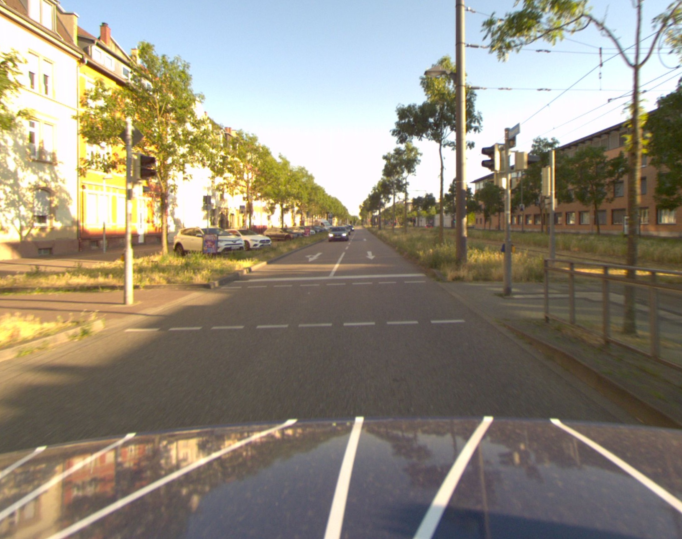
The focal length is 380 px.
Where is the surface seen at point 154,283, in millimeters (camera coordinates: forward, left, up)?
(10625, 4974, -331)

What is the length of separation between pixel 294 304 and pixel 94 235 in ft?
73.3

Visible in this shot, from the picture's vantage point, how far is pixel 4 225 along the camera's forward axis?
1910cm

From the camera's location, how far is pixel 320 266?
15594 mm

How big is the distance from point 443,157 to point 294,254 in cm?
1015

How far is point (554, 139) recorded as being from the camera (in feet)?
89.6

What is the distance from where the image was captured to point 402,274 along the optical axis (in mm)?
12056

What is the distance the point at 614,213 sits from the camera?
47.4 meters

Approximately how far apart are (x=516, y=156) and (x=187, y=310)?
24.9 ft

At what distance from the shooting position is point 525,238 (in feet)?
89.4

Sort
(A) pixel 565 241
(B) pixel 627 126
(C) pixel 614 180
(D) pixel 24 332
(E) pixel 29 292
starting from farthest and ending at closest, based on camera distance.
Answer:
(C) pixel 614 180
(A) pixel 565 241
(E) pixel 29 292
(D) pixel 24 332
(B) pixel 627 126

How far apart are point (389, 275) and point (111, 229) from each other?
2288 cm

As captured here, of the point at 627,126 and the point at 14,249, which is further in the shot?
the point at 14,249

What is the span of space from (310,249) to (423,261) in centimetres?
1392

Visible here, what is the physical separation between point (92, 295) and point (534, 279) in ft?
38.1

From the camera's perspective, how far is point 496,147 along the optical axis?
7.48m

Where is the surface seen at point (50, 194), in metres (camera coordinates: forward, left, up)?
(21.69, 16.01, 4.23)

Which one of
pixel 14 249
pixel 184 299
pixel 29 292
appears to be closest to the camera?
pixel 184 299

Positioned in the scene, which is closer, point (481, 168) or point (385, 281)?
point (481, 168)

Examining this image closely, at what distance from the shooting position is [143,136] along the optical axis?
47.0 ft

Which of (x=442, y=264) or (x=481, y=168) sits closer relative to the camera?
(x=481, y=168)

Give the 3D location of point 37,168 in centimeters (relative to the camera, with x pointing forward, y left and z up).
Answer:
(2059, 1602, 543)

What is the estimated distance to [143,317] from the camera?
7.82 metres
